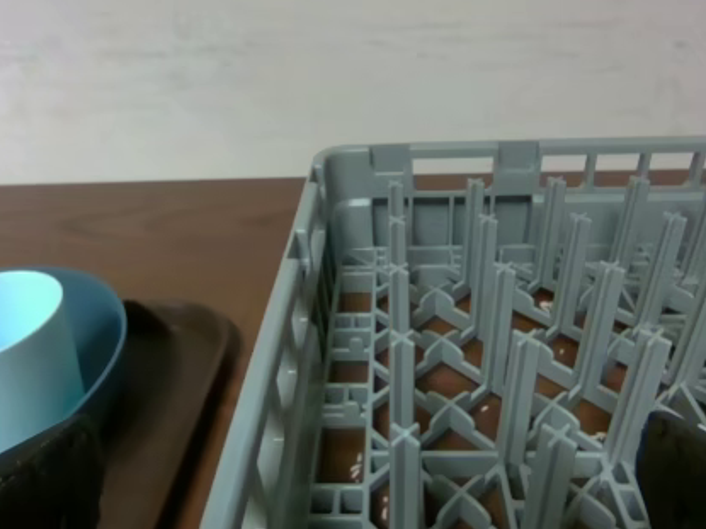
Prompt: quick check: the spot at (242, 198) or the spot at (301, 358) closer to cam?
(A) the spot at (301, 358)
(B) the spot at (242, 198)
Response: A

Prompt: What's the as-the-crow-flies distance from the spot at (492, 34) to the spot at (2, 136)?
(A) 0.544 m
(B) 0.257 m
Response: A

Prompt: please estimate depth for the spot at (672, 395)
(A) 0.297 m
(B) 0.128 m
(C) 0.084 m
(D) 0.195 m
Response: A

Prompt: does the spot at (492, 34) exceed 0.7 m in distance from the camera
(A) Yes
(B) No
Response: B

